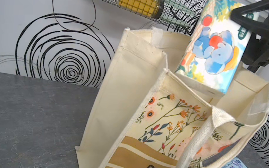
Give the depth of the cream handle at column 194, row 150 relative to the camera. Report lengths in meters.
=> Roughly 0.306 meters.
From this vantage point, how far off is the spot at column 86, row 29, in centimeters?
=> Roughly 66.2 centimeters.
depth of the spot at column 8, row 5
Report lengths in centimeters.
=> That's 57.7 centimeters.
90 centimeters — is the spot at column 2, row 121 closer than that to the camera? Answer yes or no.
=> yes
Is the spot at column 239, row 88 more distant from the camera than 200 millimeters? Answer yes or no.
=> yes
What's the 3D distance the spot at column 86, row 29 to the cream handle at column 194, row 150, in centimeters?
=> I get 50.4 centimeters.
